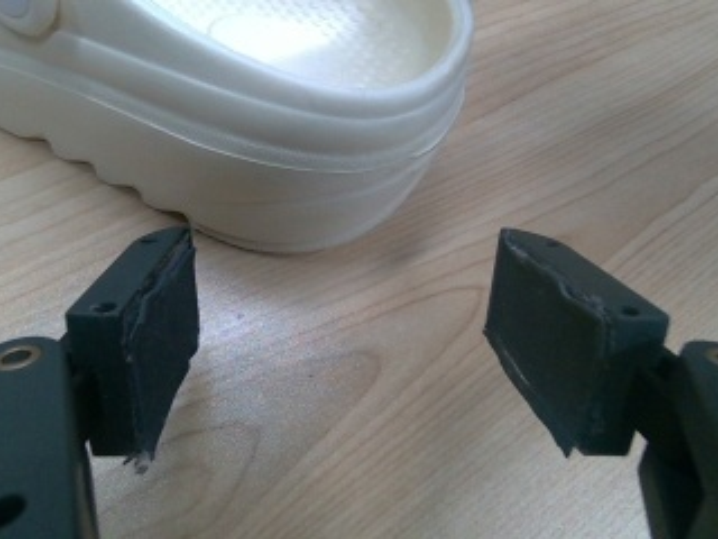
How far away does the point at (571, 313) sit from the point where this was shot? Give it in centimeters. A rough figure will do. Close to 8 centimeters.
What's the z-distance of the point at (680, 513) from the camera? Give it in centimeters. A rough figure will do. About 7 centimeters.
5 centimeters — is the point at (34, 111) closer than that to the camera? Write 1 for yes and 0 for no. 0
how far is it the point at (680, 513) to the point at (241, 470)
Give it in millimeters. It comes to 83 millimeters.
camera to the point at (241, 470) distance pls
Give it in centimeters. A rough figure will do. Depth: 11 centimeters.
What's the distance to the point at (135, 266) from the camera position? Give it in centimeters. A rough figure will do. Around 8 centimeters.
